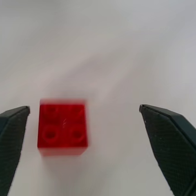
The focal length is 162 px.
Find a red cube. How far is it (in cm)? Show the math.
Location: (63, 128)
Endpoints: (38, 128), (86, 128)
Span in the image = 86 − 38 = 48 px
Physical span ≈ 3.1 cm
Distance from the camera = focal length × physical span ÷ span in the image = 162 × 3.1 ÷ 48 = 10.5 cm
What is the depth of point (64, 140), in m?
0.101
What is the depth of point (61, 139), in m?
0.101
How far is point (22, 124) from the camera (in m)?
0.092
